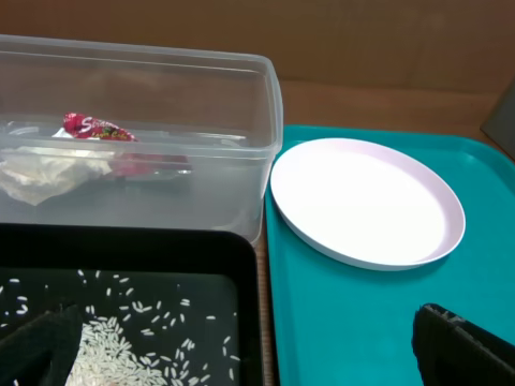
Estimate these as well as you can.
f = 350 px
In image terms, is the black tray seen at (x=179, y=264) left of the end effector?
Yes

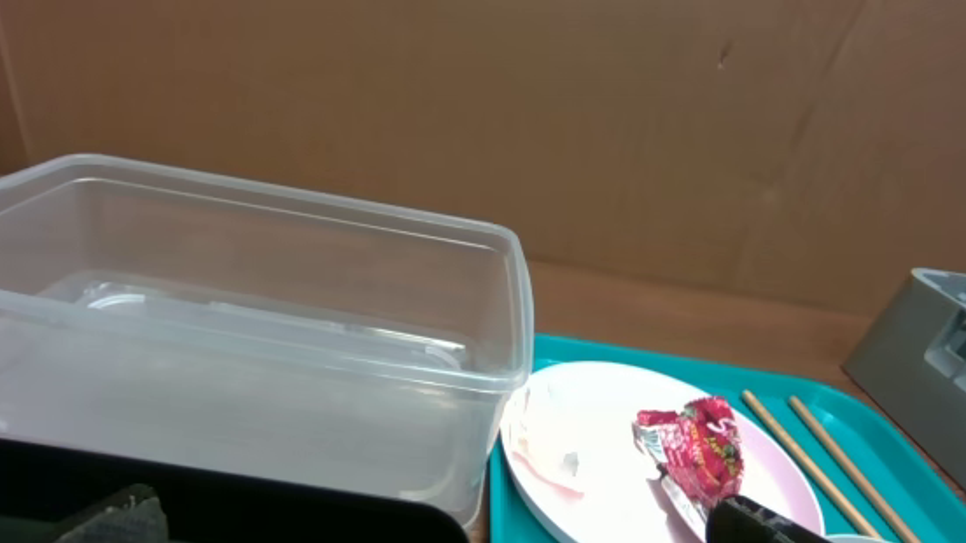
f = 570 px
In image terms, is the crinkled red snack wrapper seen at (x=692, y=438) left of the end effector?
No

